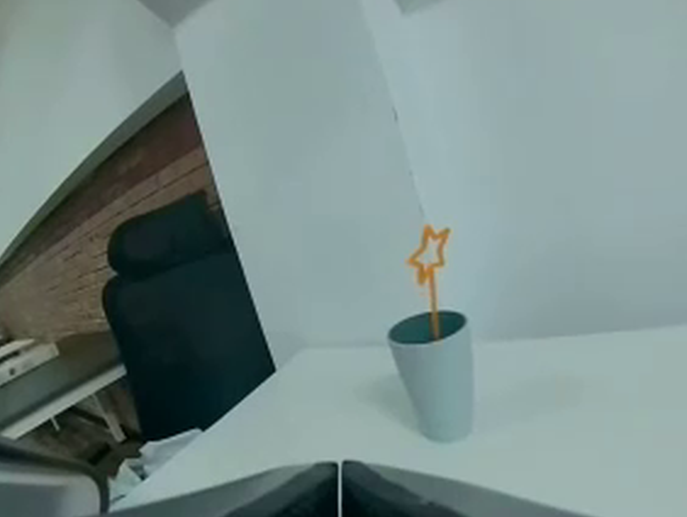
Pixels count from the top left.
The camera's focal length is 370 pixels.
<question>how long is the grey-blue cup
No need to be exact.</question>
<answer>13 centimetres</answer>
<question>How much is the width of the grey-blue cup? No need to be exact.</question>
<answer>6 centimetres</answer>
